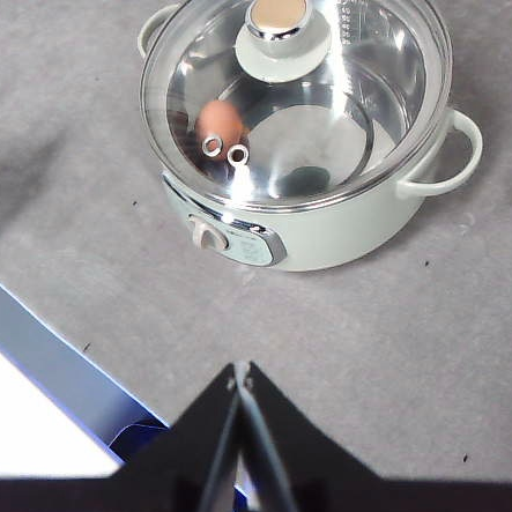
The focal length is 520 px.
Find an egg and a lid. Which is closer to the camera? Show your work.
Egg: at (217, 120), depth ≈ 41.4 cm
Lid: at (284, 104), depth ≈ 52.7 cm
Comparison: 41.4 < 52.7
Closer to the camera: egg
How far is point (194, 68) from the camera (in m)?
0.470
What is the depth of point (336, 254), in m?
0.435
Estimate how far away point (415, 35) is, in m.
0.400
